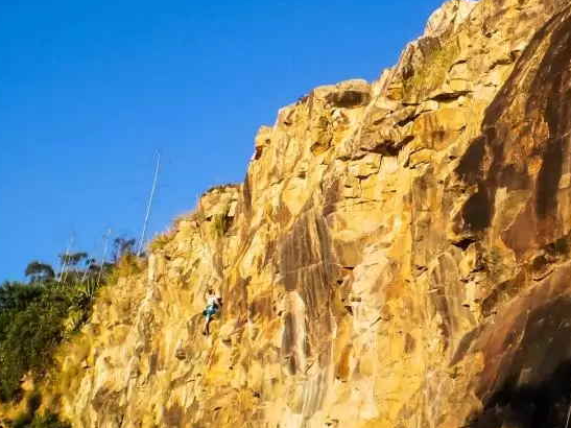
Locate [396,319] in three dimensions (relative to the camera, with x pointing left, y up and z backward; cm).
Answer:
(-222, -211, -1984)

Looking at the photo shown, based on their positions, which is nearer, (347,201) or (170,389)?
(347,201)

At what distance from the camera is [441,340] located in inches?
700

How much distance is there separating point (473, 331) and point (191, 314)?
17480mm

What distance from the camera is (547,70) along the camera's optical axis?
53.7 feet

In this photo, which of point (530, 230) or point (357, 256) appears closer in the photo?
point (530, 230)

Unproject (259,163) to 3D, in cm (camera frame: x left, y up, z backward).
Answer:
(78, 154, -3011)

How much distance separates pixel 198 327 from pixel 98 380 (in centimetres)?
1033

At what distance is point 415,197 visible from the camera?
65.0 ft

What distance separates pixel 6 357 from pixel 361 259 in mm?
29933

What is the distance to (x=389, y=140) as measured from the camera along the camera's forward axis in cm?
2189

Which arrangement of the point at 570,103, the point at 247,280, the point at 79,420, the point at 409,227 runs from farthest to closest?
the point at 79,420
the point at 247,280
the point at 409,227
the point at 570,103

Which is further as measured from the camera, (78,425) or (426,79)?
(78,425)

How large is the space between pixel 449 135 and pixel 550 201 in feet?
16.9

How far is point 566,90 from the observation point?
15.7m

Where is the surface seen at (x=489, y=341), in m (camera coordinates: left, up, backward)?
(-3.25, -2.04, -15.76)

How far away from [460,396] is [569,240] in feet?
9.75

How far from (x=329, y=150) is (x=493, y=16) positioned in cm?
731

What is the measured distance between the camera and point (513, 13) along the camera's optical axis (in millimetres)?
19625

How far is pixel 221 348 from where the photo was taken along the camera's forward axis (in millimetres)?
28516

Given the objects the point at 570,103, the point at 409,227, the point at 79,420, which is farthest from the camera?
the point at 79,420

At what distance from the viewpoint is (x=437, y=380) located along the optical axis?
17136 millimetres

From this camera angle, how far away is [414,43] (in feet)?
75.1
